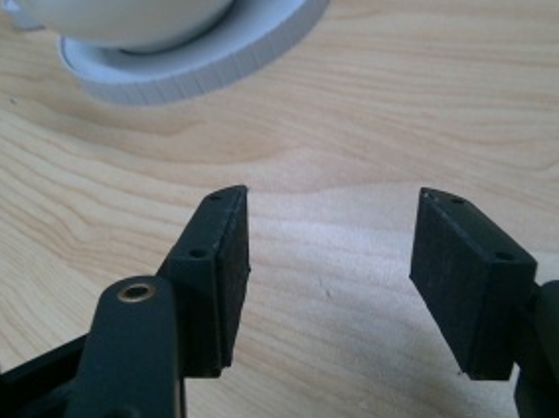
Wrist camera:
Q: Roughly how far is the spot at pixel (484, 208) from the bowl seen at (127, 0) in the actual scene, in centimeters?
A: About 16.0 centimeters.
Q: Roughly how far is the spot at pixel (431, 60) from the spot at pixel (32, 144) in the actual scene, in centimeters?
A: About 20.6 centimeters.
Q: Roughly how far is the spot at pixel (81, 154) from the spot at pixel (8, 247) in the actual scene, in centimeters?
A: About 5.4 centimeters.
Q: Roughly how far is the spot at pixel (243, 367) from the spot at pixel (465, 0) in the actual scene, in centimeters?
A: About 19.6 centimeters.
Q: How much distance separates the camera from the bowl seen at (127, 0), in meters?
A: About 0.177 meters.
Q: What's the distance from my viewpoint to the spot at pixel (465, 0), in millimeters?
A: About 204 millimeters.
